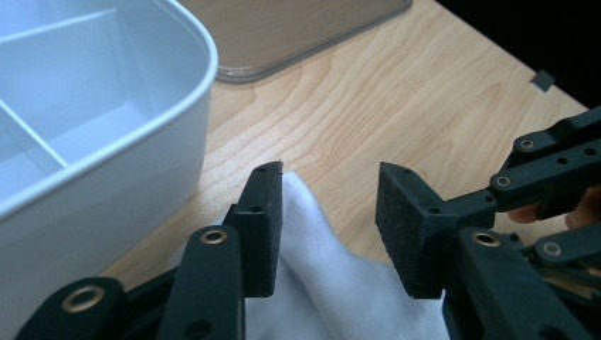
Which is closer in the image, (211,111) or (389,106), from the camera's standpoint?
(211,111)

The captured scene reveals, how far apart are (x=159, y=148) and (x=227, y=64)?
14.5 cm

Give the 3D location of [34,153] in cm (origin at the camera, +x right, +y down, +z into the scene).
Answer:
(-11.3, -0.8, 12.8)

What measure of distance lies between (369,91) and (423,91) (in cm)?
6.0

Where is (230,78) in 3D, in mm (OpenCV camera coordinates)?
(-50, -65, 213)

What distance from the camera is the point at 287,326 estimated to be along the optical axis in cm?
13.2

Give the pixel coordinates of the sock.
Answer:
(333, 298)

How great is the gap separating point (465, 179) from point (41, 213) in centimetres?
24.6

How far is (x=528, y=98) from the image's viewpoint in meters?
0.33

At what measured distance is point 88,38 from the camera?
0.13 metres

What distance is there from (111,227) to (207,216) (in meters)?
0.06

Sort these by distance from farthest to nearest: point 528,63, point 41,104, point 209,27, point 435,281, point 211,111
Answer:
point 528,63
point 209,27
point 211,111
point 41,104
point 435,281

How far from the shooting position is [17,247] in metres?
0.07

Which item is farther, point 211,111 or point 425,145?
point 425,145

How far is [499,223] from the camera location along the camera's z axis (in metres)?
0.22

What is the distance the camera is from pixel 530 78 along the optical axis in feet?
1.18

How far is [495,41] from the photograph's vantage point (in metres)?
0.43

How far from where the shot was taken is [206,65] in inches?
4.20
